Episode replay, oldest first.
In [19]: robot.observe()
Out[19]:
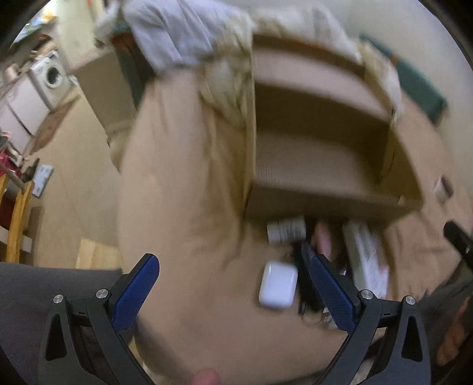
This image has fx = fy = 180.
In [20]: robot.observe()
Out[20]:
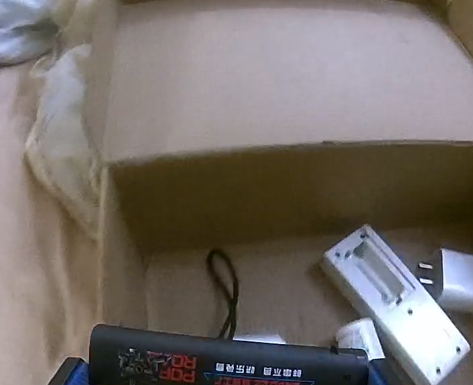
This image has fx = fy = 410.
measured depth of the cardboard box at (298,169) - 24.3 centimeters.
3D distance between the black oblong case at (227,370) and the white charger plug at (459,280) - 23.2 centimeters.
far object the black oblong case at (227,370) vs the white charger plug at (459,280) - The white charger plug.
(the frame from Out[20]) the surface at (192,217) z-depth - 26.7 centimeters.
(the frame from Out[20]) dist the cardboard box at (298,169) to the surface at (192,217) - 7.6 centimeters.
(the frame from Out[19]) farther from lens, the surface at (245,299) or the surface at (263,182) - The surface at (245,299).
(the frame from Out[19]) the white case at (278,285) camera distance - 18.8 centimeters.
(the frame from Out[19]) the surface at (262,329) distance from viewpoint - 17.9 centimeters.
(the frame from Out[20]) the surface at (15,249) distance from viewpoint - 30.2 centimeters.
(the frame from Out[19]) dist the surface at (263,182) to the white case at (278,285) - 12.0 centimeters.
